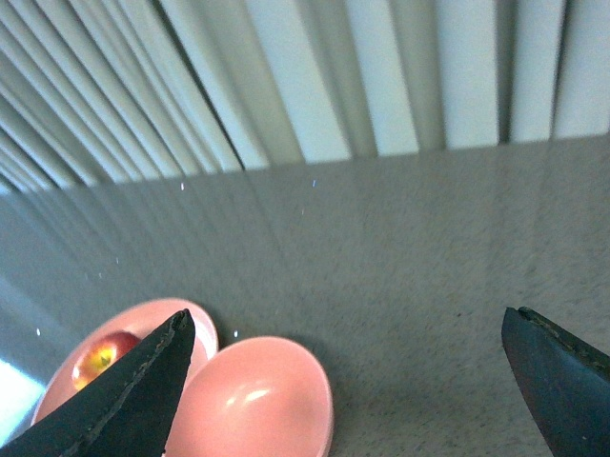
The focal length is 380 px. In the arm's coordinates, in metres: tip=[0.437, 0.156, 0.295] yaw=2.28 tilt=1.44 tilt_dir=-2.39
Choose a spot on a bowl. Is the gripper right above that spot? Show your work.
Bowl: pixel (259, 400)
Going straight down, the gripper lands: below the image
Offset right in the image ≈ -0.127 m
Offset up in the image ≈ 0.115 m
Image right, in the arm's axes = (cos(yaw), sin(yaw)) = (cos(2.28), sin(2.28)) = (-0.651, 0.759)
Image up, in the arm's axes = (-sin(yaw), cos(yaw)) = (-0.759, -0.651)
Move = offset right × image right + offset up × image up = -0.127 × (-0.651, 0.759) + 0.115 × (-0.759, -0.651) = (-0.005, -0.171) m
New position = tip + move = (0.437, 0.156) + (-0.005, -0.171) = (0.432, -0.015) m
Length of the move = √((-0.005)² + (-0.171)²) = 0.171 m
Lined up (within 0.02 m)? 0.171 ≥ 0.02, so no
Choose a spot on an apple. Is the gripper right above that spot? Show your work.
Apple: pixel (115, 345)
Going straight down, the gripper lands: below the image
Offset right in the image ≈ -0.275 m
Offset up in the image ≈ 0.174 m
Image right, in the arm's axes = (cos(yaw), sin(yaw)) = (cos(2.28), sin(2.28)) = (-0.651, 0.759)
Image up, in the arm's axes = (-sin(yaw), cos(yaw)) = (-0.759, -0.651)
Move = offset right × image right + offset up × image up = -0.275 × (-0.651, 0.759) + 0.174 × (-0.759, -0.651) = (0.047, -0.322) m
New position = tip + move = (0.437, 0.156) + (0.047, -0.322) = (0.484, -0.166) m
Length of the move = √(0.047² + (-0.322)²) = 0.325 m
Lined up (within 0.02 m)? 0.325 ≥ 0.02, so no
